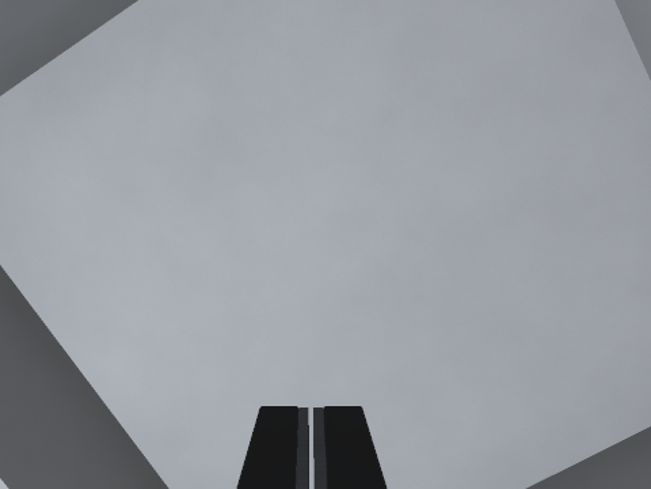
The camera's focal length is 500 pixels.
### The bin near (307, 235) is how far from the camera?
21.3 centimetres

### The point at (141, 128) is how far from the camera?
20.0 centimetres

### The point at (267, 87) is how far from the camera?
19.9 centimetres

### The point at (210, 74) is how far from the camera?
19.7 centimetres

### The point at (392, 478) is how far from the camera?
23.9 centimetres

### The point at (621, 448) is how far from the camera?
23.5 centimetres

